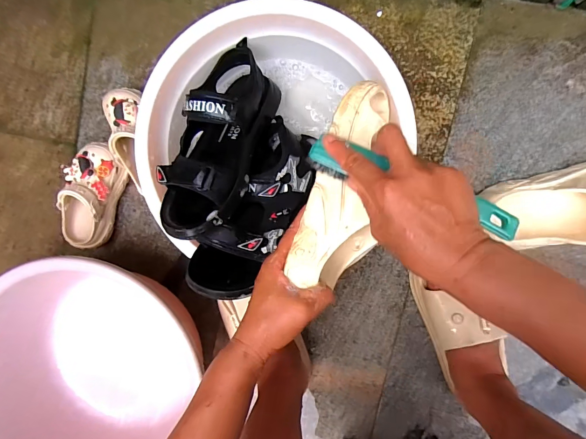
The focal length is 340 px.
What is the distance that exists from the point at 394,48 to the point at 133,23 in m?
0.415

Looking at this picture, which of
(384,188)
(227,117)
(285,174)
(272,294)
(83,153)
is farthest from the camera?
(83,153)

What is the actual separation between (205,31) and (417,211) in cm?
34.2

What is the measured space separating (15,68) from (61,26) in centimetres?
11.4

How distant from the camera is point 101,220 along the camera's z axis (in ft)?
1.804

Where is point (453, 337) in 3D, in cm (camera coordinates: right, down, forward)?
(22.6, 16.6, 47.4)

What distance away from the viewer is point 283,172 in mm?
460

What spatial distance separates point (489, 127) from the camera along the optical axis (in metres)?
0.507

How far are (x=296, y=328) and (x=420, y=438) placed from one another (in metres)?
0.418

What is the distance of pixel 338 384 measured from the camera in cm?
57.6

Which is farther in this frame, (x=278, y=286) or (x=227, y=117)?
(x=227, y=117)

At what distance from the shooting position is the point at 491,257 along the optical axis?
25.2 centimetres

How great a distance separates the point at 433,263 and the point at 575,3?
0.478 m

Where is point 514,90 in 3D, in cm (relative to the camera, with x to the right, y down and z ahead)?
(32.8, -19.2, 49.7)

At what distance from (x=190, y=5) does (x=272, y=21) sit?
19.7 cm

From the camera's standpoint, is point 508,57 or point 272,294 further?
point 508,57

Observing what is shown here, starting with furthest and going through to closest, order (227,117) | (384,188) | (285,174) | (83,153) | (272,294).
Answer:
(83,153) → (285,174) → (227,117) → (272,294) → (384,188)

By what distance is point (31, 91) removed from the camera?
573 mm

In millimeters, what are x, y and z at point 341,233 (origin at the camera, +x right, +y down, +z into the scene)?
(50, 14, 347)

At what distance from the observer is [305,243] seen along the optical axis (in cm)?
34.4

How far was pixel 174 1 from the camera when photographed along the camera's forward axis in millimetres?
529

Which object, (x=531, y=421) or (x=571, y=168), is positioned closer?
(x=531, y=421)

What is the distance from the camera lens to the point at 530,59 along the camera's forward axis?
489 millimetres
